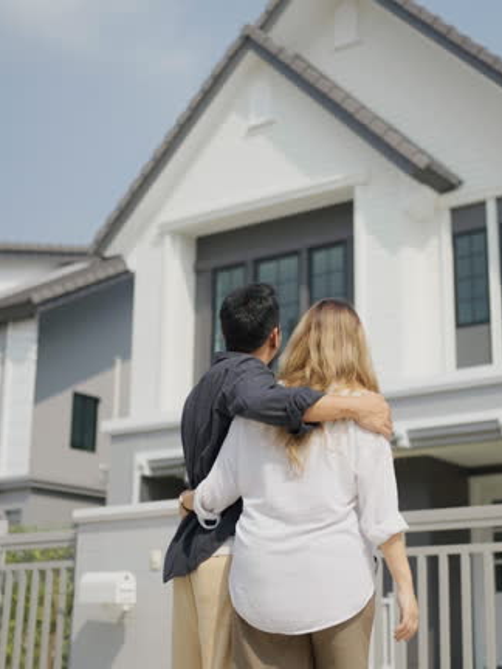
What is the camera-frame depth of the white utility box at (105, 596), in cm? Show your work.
Opposite edges: (74, 597), (136, 596)
Actual size across the view ≈ 38.8 cm
Apparent size = √((136 - 74)² + (597 - 596)²) = 62 px
Focal length ≈ 1080 px
Depth = focal length × actual size / apparent size = 1080 × 38.8 / 62 = 675.9 cm
